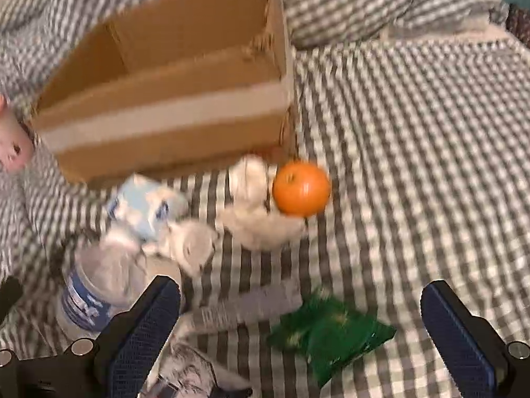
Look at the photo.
[request] In the image, is the orange at pixel (301,188) up or down from the green snack packet at pixel (336,332)?
[reply] up
[request] In terms of the image's left and right, which way does the flat grey strip at pixel (250,306) go to reach the green snack packet at pixel (336,332)?
[reply] right
[request] camera frame: the location of the flat grey strip at pixel (250,306) relative to the orange at pixel (301,188), as left/right, up/down, forward/back distances? In millimetres, please.
[reply] 44 to the left, 102 down and 14 back
[request] Does the orange at pixel (301,188) span more than 20 mm in width?
[reply] Yes.
